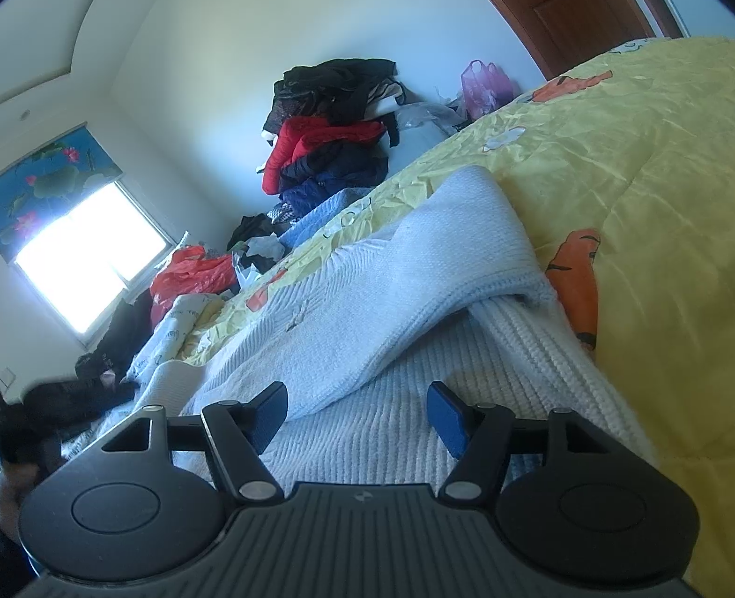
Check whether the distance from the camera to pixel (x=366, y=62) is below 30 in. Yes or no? no
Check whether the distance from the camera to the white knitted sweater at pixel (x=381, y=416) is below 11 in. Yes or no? yes
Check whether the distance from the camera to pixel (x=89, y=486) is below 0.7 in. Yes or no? no
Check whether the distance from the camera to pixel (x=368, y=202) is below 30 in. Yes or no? yes
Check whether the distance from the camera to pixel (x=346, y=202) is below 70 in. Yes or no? yes
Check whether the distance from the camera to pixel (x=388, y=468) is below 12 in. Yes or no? yes
